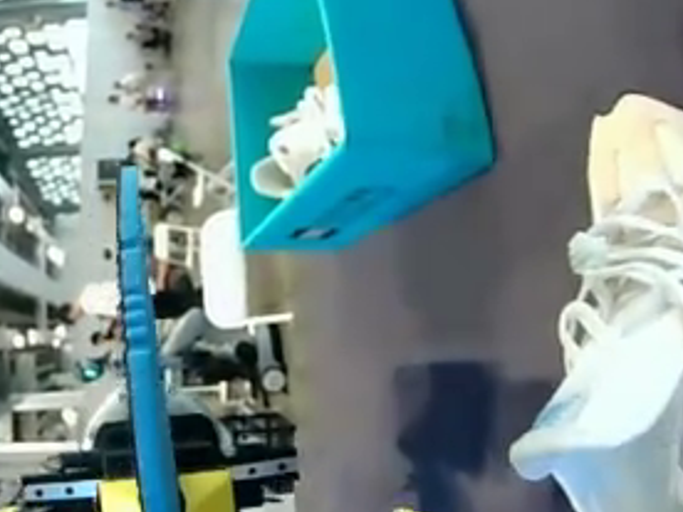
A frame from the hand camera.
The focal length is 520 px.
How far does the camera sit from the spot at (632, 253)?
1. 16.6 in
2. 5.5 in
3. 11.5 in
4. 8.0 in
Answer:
4.
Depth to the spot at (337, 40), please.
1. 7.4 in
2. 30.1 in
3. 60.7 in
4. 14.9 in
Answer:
4.
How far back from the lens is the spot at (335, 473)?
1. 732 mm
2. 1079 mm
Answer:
1.
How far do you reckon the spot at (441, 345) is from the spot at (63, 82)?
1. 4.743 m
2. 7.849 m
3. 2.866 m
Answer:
2.
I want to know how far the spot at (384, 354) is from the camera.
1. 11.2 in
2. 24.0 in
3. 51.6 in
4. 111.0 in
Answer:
2.
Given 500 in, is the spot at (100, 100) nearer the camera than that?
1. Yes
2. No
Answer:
1.
